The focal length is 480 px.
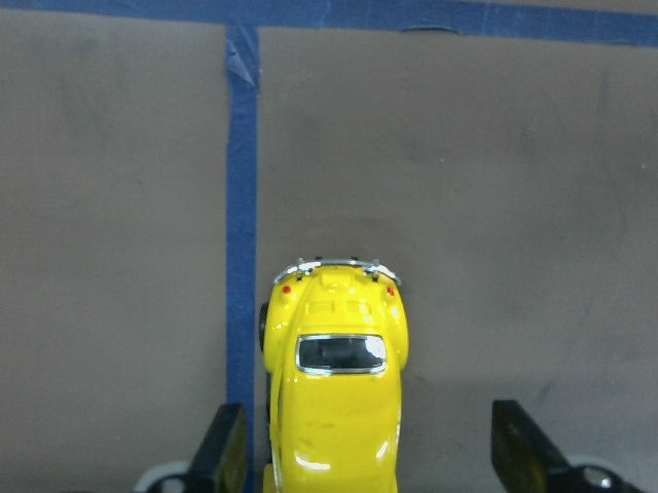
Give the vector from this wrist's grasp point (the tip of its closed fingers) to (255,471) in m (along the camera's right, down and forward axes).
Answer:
(-0.041, 0.027, 0.021)

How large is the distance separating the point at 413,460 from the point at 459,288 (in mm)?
71

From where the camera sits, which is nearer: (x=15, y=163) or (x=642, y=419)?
(x=15, y=163)

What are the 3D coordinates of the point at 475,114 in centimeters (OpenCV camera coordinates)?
(4.7, -4.3, 15.9)

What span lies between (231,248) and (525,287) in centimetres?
10.6

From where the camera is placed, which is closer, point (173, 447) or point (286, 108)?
point (286, 108)

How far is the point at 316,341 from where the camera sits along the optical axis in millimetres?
141

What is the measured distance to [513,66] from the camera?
15.7 centimetres

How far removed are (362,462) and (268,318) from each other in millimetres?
51

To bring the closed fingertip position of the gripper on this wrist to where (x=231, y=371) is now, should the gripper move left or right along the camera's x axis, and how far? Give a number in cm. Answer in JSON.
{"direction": "left", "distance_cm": 4.8}

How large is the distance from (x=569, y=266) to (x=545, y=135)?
0.048 metres

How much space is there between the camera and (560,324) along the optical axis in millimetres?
176

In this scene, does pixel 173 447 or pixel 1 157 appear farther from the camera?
pixel 173 447

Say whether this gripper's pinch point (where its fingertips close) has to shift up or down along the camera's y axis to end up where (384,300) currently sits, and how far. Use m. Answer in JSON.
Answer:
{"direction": "up", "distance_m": 0.042}

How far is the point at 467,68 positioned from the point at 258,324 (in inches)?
4.38

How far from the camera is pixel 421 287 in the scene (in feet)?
0.560

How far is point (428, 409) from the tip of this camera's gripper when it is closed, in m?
0.032

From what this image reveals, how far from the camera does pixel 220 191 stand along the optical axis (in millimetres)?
159

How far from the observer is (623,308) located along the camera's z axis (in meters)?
0.176

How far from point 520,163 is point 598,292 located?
5.7 cm

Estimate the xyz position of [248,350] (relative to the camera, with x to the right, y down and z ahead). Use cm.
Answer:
(-3.1, 3.9, 17.2)

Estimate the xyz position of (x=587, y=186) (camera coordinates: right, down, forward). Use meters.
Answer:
(0.088, -0.020, 0.166)

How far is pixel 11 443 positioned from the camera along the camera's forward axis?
17.3 cm

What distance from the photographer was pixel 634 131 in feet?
0.536

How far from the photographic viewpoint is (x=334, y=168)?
160mm
